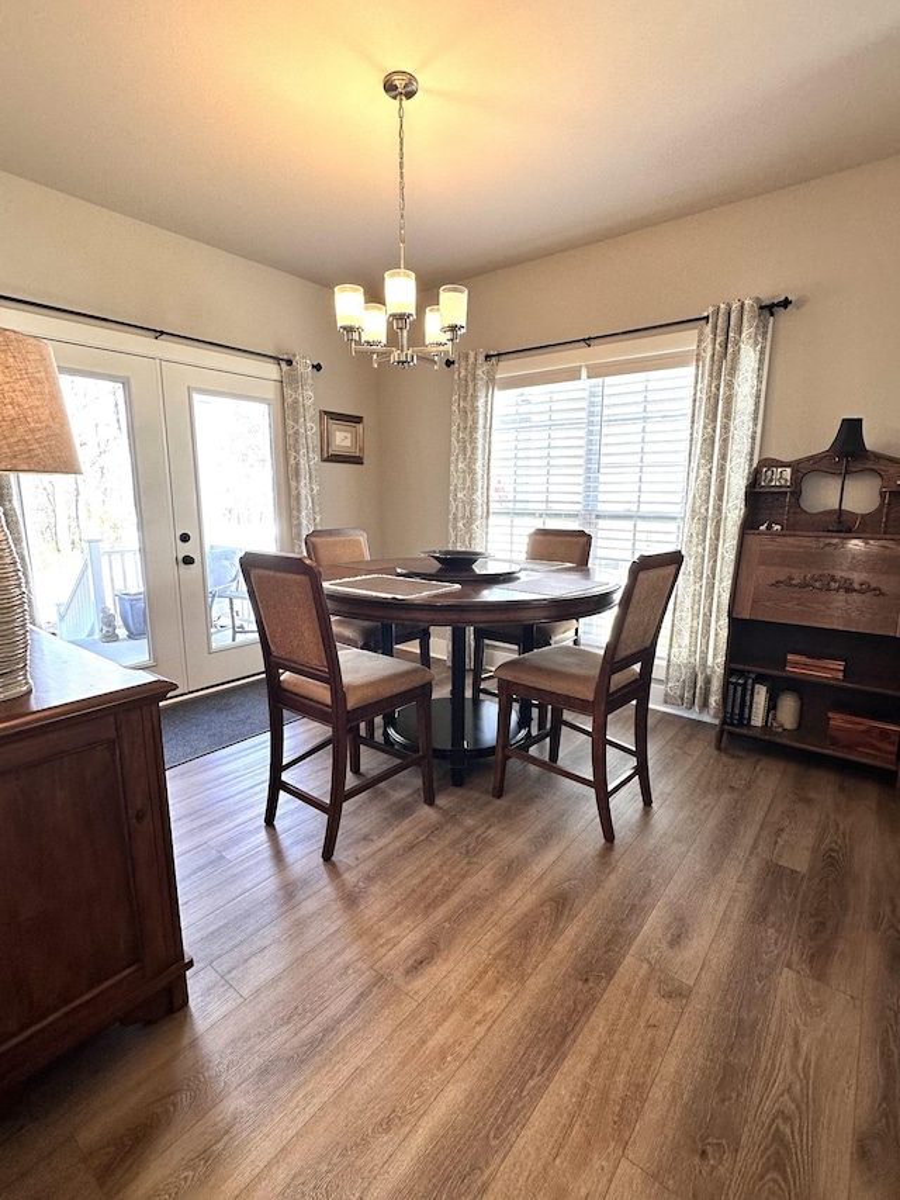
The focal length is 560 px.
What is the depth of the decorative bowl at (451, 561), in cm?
255.7
